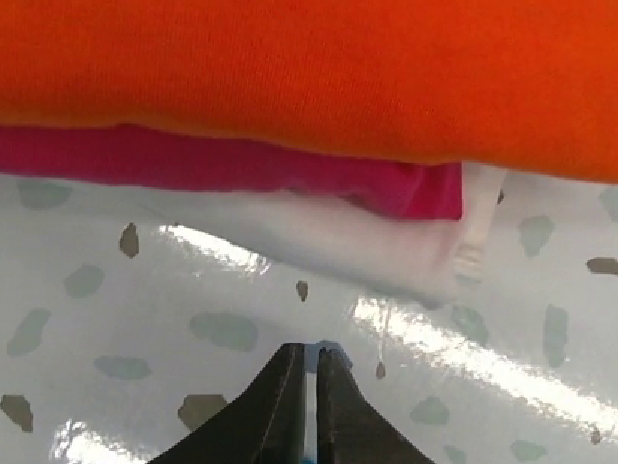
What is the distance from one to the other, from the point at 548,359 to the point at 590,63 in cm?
9.9

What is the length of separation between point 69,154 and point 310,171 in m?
0.052

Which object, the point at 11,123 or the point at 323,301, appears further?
the point at 323,301

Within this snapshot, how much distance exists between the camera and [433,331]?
0.179 metres

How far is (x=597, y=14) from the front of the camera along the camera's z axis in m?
0.118

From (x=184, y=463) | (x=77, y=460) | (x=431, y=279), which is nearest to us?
(x=184, y=463)

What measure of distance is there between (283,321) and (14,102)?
100 millimetres

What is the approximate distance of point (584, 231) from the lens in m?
0.183

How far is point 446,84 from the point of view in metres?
0.107

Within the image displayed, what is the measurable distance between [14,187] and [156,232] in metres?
0.045

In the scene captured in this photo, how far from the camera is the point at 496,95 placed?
4.35 inches

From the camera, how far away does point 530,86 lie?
0.368 feet

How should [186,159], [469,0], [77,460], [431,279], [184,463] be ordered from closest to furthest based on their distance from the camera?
1. [184,463]
2. [469,0]
3. [186,159]
4. [431,279]
5. [77,460]

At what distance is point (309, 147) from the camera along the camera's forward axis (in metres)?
0.114

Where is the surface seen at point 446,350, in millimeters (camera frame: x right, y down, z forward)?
(43, 37, 178)

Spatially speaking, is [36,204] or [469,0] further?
[36,204]

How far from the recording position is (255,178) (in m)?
0.137

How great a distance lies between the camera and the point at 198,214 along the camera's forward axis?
0.161 m

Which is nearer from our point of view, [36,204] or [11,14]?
[11,14]

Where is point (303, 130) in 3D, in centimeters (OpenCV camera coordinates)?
(-0.1, -1.8, 10.8)

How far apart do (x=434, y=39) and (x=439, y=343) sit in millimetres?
102

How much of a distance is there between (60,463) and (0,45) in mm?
127

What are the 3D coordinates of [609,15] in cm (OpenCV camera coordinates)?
(6.3, -4.5, 12.0)
